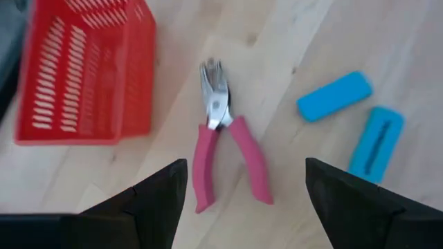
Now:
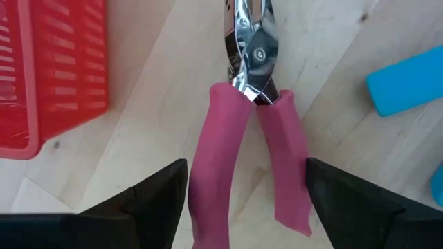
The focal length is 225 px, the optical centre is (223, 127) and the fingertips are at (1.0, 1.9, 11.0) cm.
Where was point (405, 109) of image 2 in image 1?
[325, 115]
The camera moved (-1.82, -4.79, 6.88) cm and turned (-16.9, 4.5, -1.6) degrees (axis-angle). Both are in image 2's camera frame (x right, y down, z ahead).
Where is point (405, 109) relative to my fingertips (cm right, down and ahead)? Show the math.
Same point in image 1: (325, 115)
Lens distortion: small
Corrected for the turn = (325, 115) rotated by (16.9, -4.5, 1.6) degrees = (311, 50)
Parallax in x = 311 - 405 = -94 px
Pixels from centre = 311 - 223 = 88 px
Depth = (focal length * move right - pixels from centre * move ahead) / parallax = (225 * (-1.82) - 88 * 6.88) / (-94) = (-409.5 - 605.44) / (-94) = -1014.94 / (-94) = 10.8 cm
Right of the camera = (x - centre x) * depth / focal length = (405 - 223) * 10.8 / 225 = 8.7 cm
Down from the camera = (y - centre y) * depth / focal length = (109 - 127) * 10.8 / 225 = -0.9 cm
From the fingertips = (right, down, depth) - fingertips = (8.7, -0.9, 10.8) - (1.0, 1.9, 11.0) = (7.7, -2.8, -0.2) cm
Between the fingers? no
